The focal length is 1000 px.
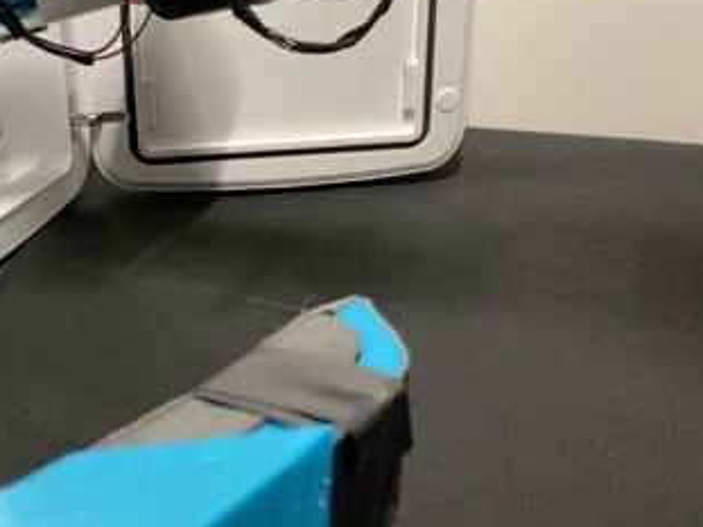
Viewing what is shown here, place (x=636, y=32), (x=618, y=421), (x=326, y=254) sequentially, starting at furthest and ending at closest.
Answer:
1. (x=636, y=32)
2. (x=326, y=254)
3. (x=618, y=421)

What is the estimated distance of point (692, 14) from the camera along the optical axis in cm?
79.7

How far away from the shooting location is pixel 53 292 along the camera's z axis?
0.569 meters

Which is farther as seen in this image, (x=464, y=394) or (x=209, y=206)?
(x=209, y=206)

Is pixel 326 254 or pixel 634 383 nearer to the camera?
pixel 634 383

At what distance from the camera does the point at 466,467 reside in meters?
0.434

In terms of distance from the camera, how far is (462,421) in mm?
465

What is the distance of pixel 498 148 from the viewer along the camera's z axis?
2.690 feet

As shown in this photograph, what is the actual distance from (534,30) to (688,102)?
0.127 m

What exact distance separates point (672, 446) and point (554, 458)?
0.167 feet

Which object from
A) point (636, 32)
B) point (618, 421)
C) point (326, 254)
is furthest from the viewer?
point (636, 32)

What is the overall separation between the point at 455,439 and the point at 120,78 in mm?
363

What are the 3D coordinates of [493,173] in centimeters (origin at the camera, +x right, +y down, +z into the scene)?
(10.3, -6.7, 76.6)

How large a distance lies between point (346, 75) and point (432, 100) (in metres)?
0.065

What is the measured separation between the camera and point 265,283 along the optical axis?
1.921ft

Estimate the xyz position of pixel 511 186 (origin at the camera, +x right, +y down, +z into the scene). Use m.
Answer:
(0.112, -0.055, 0.741)

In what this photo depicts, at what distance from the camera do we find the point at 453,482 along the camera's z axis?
42.4cm

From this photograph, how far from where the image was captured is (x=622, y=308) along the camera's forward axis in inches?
22.43

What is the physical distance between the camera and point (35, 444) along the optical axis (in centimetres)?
43.5

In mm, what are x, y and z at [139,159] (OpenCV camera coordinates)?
(-150, -74, 700)

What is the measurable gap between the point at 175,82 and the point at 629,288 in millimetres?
321

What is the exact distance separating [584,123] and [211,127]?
31.5cm
